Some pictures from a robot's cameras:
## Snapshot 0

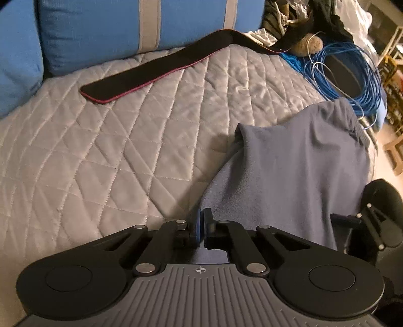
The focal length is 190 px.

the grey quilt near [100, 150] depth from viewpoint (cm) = 19.7
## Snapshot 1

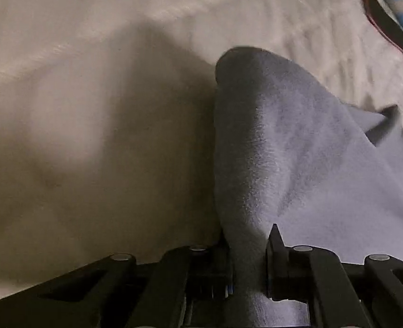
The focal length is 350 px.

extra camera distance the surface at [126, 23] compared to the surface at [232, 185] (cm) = 2.4
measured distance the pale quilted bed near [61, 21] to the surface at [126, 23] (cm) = 3.3
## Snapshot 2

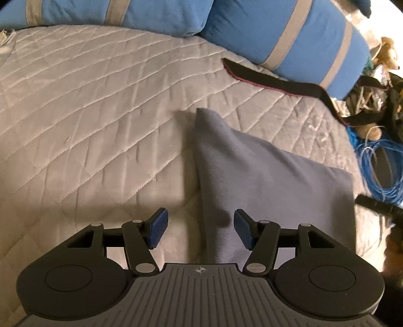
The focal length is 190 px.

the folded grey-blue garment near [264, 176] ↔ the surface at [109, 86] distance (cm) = 23.6
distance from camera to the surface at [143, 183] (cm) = 18.5
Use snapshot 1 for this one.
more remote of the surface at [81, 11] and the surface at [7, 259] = surface at [81, 11]
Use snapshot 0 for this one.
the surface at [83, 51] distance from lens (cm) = 22.7
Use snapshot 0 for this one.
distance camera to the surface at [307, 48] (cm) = 43.6
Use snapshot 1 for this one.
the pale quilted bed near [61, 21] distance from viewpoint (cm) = 12.9
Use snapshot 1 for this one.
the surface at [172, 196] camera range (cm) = 15.6
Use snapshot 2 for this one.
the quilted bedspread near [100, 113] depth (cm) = 20.0
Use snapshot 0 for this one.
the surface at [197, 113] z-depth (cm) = 26.9
